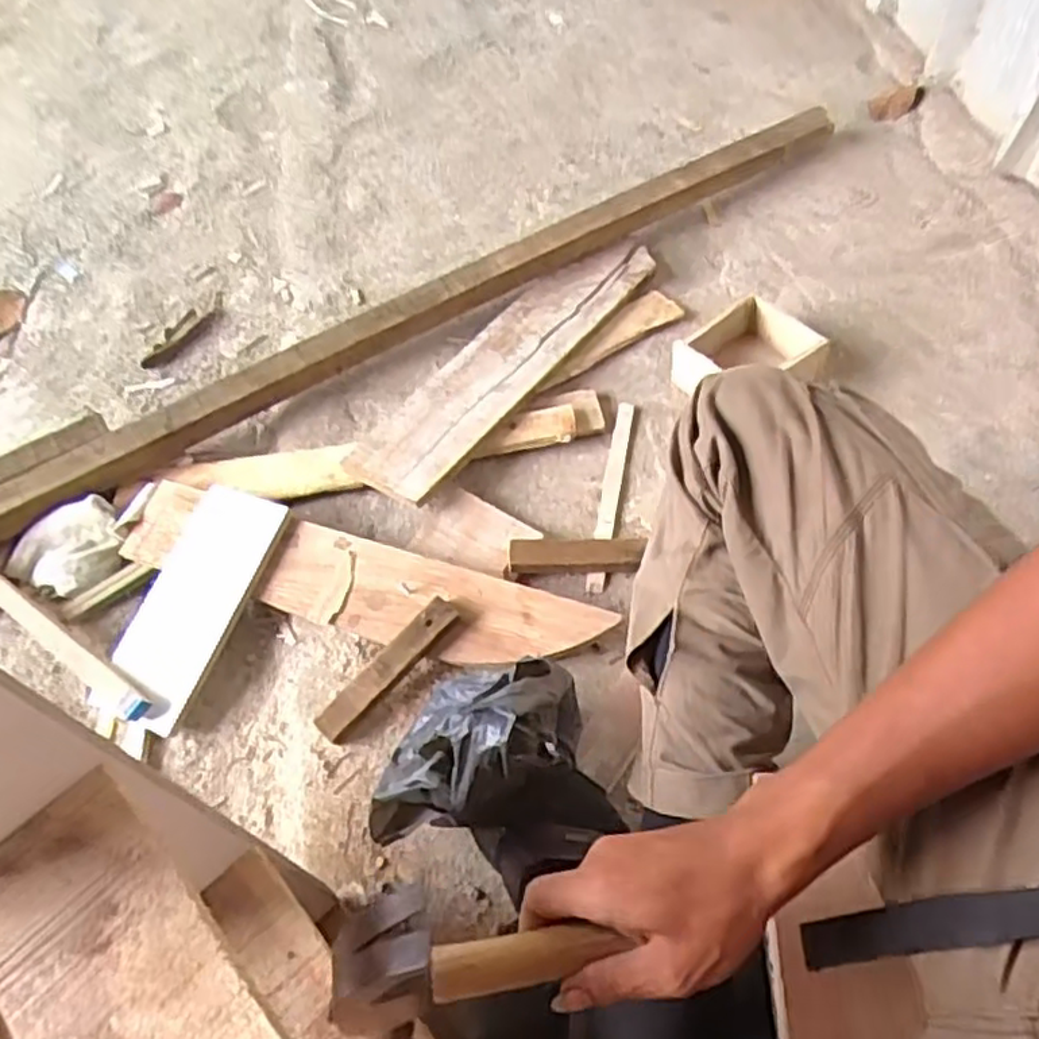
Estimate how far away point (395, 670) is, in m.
0.81
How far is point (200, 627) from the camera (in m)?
0.88
